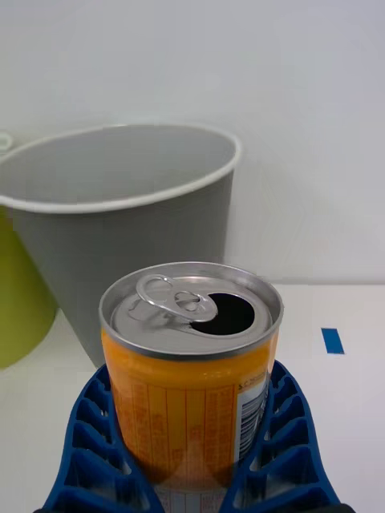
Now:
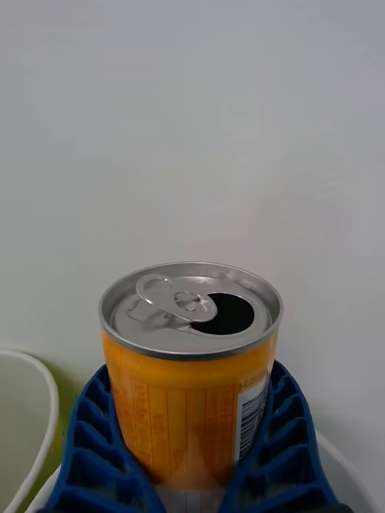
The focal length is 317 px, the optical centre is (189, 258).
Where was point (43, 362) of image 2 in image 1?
out of view
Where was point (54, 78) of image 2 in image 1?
out of view
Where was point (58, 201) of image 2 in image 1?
out of view
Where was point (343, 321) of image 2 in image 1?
[202, 40]
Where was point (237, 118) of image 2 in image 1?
out of view
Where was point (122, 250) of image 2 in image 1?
out of view
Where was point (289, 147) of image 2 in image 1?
out of view
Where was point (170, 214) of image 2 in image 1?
out of view
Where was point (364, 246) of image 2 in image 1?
out of view
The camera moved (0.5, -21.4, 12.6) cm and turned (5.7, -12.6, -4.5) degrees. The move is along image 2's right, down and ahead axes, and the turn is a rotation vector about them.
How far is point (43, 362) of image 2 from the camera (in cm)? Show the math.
In image 1: out of view, so can't triangulate
Depth ≈ 29.3 cm
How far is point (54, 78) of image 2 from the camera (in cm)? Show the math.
In image 1: out of view, so can't triangulate
Depth ≈ 17.1 cm
